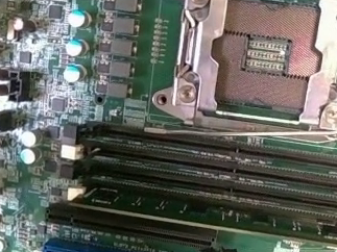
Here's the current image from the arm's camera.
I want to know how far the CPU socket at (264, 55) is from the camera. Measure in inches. roughly 7.7in
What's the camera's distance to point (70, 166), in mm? roughly 201mm
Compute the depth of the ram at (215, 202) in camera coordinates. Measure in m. roughly 0.205m
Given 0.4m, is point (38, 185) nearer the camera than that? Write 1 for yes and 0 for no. 1
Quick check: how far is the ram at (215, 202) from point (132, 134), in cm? roughly 5.4cm
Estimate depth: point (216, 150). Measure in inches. roughly 7.9in
